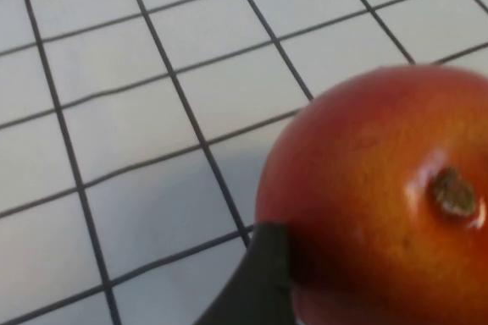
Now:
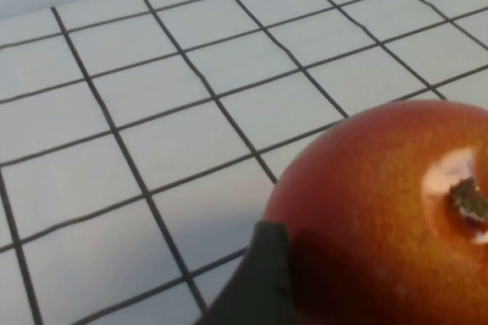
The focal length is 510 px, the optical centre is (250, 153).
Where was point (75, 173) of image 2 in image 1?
[109, 52]
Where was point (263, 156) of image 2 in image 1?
[281, 44]
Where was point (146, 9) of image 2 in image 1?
out of view
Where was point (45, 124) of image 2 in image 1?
[83, 5]
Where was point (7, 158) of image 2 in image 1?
[48, 34]
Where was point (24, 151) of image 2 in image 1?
[65, 30]
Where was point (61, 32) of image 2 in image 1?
out of view
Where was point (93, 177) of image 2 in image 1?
[125, 56]
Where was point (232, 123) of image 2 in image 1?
[255, 12]
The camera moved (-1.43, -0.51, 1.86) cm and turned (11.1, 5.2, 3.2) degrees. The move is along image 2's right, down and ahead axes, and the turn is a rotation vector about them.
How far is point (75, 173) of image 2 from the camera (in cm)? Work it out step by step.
In image 1: (109, 52)
Lens distortion: small
With the camera's turn undone = (109, 52) rotated by (-11.1, -5.2, -3.2) degrees = (58, 160)
Shift in x = 58 - 75 = -17 px
Pixels from centre = 58 - 250 = -192 px
Depth = (focal length × move right - pixels from centre × move ahead) / shift = (510 × (-1.43) - (-192) × 1.86) / (-17) = (-729.3 - (-357.12)) / (-17) = -372.18 / (-17) = 21.9 cm
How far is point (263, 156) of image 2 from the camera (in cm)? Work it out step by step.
In image 1: (281, 44)
Lens distortion: small
With the camera's turn undone = (281, 44) rotated by (-11.1, -5.2, -3.2) degrees = (231, 144)
Shift in x = 231 - 263 = -32 px
Pixels from centre = 231 - 250 = -19 px
Depth = (focal length × move right - pixels from centre × move ahead) / shift = (510 × (-1.43) - (-19) × 1.86) / (-32) = (-729.3 - (-35.34)) / (-32) = -693.96 / (-32) = 21.7 cm
